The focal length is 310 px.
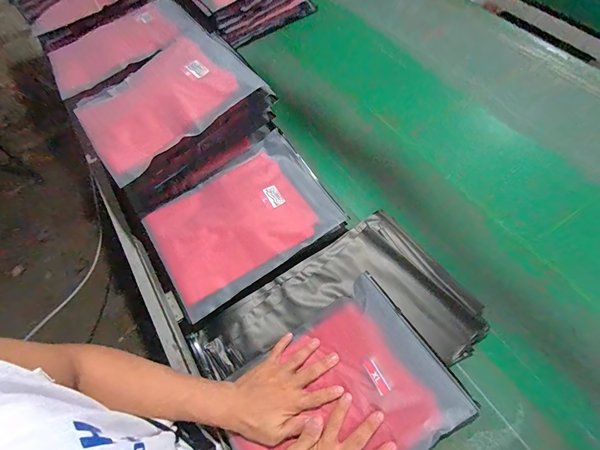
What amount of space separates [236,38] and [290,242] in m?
0.805

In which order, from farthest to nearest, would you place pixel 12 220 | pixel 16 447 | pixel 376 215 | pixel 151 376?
pixel 376 215 → pixel 151 376 → pixel 12 220 → pixel 16 447

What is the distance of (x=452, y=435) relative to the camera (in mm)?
462

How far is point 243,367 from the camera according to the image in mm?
502

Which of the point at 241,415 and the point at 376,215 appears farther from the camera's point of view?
the point at 376,215

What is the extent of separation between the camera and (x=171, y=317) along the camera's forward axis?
53.7cm

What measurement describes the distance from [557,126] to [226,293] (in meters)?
0.825

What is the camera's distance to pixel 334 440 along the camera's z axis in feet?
1.426

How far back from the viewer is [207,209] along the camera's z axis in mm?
598

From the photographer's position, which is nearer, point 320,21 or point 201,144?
point 201,144

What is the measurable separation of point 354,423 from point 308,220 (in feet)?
1.127

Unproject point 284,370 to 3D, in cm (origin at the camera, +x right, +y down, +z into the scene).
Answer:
(-2.5, 22.8, 48.4)

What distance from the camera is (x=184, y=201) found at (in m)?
0.622

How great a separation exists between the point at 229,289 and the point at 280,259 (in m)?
0.106

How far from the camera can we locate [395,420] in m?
0.454

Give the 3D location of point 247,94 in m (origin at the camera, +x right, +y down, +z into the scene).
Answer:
(-0.102, -0.253, 0.596)

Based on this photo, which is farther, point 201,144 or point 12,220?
point 201,144

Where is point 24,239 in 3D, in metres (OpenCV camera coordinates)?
(-0.339, 0.018, 0.380)

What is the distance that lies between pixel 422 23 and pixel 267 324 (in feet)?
3.877

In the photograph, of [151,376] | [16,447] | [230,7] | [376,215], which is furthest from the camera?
[230,7]

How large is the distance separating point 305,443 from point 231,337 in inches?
7.72

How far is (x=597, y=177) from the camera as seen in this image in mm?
643

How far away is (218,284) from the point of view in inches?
22.01
